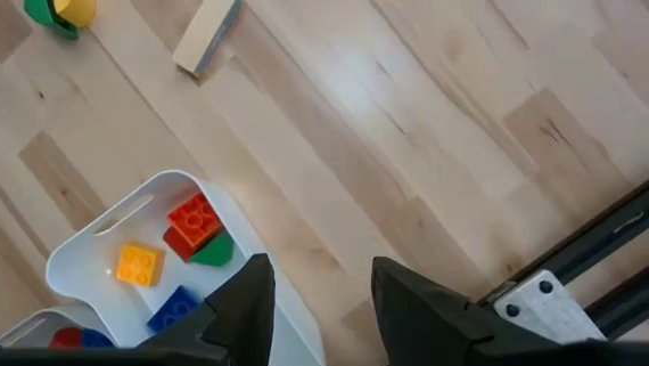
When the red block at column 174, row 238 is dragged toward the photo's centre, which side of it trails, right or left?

left

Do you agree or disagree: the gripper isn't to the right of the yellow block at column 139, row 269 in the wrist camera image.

disagree

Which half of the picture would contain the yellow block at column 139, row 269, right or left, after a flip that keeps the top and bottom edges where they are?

right

